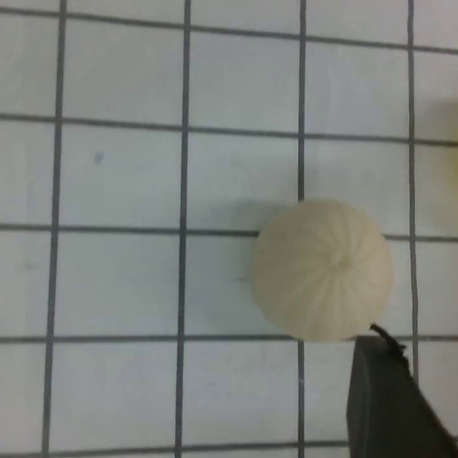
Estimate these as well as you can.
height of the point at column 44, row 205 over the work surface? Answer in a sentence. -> Relative to the work surface, the height of the point at column 44, row 205 is 0.0 cm.
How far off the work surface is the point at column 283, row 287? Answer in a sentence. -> Measured up from the work surface, the point at column 283, row 287 is at 2.2 cm.
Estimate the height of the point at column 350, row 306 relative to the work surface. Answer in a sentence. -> Measured up from the work surface, the point at column 350, row 306 is at 2.3 cm.
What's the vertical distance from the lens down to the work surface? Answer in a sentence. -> The lens's height over the work surface is 22.5 cm.
